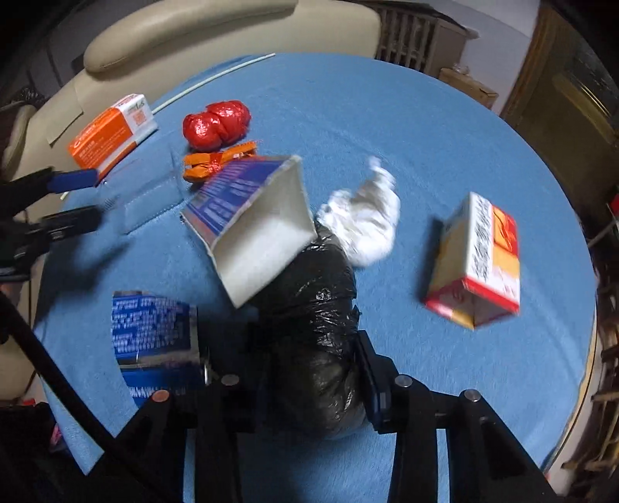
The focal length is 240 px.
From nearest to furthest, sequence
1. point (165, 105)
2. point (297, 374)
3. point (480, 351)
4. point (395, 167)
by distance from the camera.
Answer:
point (297, 374), point (480, 351), point (395, 167), point (165, 105)

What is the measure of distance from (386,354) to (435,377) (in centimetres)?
3.6

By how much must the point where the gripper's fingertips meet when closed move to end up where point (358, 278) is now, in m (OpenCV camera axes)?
(0.027, -0.033, 0.017)

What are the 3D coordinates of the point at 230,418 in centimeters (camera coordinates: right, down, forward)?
(-2.6, 4.6, 6.1)

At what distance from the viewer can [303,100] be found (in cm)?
24.6

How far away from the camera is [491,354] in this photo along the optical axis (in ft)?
0.404

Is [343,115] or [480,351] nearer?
[480,351]

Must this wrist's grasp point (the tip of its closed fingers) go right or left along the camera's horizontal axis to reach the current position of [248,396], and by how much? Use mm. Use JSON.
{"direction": "left", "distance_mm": 23}

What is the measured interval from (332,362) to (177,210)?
0.167m

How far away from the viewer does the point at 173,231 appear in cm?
16.0

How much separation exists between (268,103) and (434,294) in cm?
28.3

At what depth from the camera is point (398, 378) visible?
0.250 ft

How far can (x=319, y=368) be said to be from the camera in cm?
8.9

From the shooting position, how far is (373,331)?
0.133 m

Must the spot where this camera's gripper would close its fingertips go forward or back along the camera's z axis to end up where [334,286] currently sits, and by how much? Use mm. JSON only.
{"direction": "back", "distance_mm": 22}

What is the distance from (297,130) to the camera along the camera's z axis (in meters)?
0.213

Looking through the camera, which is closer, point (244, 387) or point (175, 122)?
point (244, 387)

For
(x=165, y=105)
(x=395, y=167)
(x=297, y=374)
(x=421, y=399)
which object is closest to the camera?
(x=421, y=399)

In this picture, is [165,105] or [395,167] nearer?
[395,167]

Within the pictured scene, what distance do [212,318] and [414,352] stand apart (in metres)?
0.123

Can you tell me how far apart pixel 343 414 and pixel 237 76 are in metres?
0.483

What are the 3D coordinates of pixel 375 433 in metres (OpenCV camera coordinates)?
(0.035, 0.091, 0.107)

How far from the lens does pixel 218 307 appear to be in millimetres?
137

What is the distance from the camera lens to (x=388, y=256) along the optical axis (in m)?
0.153

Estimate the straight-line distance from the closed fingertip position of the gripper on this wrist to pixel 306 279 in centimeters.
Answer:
3.9

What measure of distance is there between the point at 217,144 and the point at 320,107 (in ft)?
0.442

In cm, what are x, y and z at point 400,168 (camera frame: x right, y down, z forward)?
(8.0, -9.3, 19.1)
